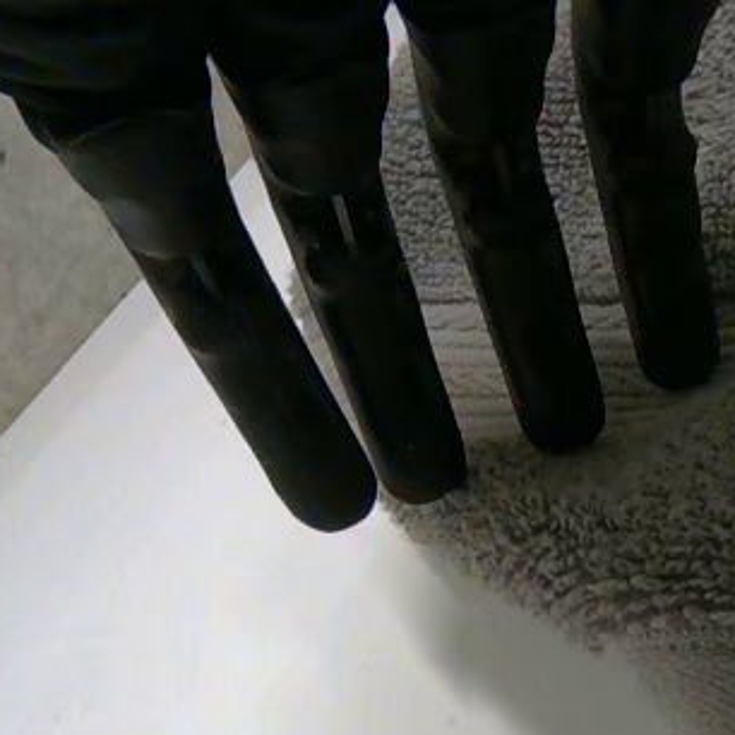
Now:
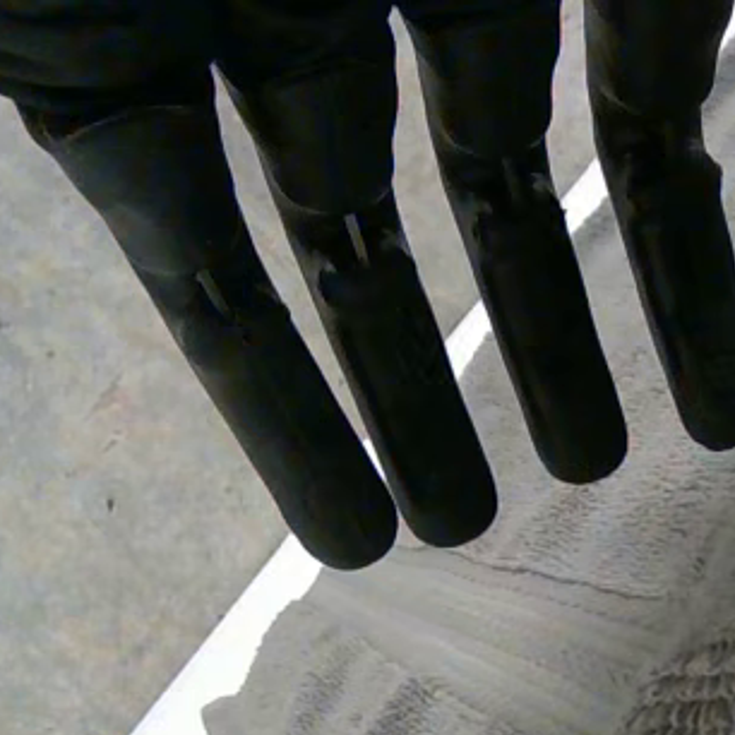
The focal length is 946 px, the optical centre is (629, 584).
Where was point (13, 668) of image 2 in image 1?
out of view
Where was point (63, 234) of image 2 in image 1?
out of view
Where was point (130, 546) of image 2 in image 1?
[26, 207]
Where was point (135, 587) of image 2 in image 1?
[33, 251]
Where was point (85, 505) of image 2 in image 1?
out of view
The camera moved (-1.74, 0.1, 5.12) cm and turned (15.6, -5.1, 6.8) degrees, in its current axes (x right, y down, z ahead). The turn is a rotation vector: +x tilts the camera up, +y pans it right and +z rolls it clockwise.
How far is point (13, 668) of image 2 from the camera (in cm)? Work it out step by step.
Match in image 1: out of view, so can't triangulate
Estimated depth ≈ 58.2 cm
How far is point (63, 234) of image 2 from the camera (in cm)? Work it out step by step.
Match in image 1: out of view, so can't triangulate
Estimated depth ≈ 57.9 cm
